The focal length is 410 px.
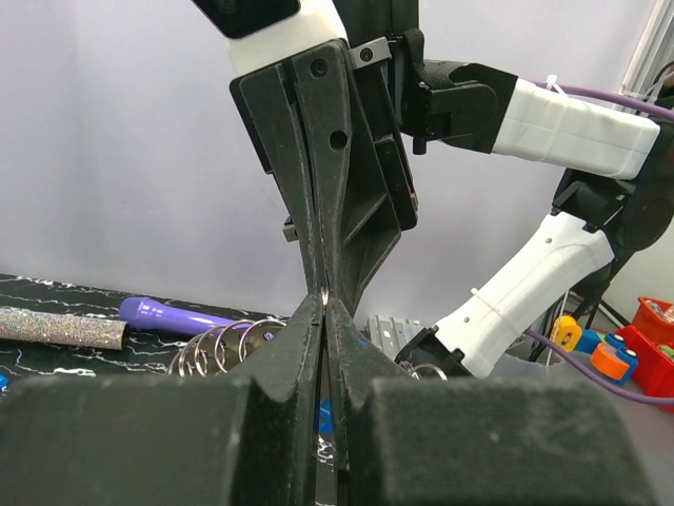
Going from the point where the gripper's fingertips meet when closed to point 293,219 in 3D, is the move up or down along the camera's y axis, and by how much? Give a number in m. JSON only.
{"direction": "up", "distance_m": 0.034}

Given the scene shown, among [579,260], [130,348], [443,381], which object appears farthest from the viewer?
[130,348]

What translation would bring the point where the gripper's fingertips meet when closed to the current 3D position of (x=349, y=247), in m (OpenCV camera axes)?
(0.011, -0.022, 0.034)

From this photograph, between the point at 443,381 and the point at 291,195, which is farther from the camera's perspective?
the point at 291,195

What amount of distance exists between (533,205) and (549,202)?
0.083 feet

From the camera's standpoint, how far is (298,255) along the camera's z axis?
27.56 inches

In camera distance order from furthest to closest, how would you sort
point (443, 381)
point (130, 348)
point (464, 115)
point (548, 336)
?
point (548, 336)
point (130, 348)
point (464, 115)
point (443, 381)

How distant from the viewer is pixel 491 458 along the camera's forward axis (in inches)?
1.18

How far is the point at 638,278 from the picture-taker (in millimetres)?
2628

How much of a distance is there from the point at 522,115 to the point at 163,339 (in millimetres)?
544

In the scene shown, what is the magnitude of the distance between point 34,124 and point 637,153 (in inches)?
30.85

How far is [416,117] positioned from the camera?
0.928ft

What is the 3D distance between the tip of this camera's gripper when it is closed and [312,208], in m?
0.048

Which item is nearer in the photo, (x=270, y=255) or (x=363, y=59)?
(x=363, y=59)

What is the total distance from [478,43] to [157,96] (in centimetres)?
46.8

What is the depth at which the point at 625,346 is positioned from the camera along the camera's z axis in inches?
28.77

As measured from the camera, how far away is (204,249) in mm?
699

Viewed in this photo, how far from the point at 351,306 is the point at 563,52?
61.2 centimetres

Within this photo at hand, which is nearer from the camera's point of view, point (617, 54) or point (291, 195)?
point (291, 195)

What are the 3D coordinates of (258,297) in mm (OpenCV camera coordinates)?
(-126, 73, 734)

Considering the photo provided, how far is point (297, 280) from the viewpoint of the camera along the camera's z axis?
719mm

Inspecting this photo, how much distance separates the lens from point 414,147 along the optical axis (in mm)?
299

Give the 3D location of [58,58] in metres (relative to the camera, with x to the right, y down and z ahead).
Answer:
(-0.389, -0.284, 0.585)

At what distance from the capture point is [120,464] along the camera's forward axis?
0.030 meters

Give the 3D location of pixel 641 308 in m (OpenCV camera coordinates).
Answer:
(1.634, 0.271, 2.129)

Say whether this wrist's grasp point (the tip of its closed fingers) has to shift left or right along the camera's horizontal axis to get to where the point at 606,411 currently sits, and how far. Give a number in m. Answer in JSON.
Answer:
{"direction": "right", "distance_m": 0.024}

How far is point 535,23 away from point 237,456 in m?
0.701
